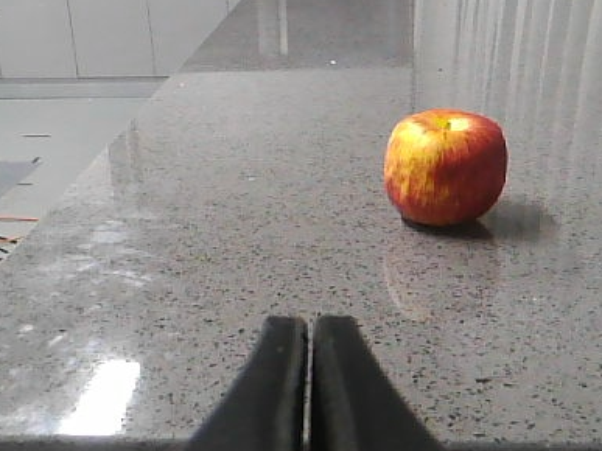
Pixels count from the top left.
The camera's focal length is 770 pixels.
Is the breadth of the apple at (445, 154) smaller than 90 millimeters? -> yes
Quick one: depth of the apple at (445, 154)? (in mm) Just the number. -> 428
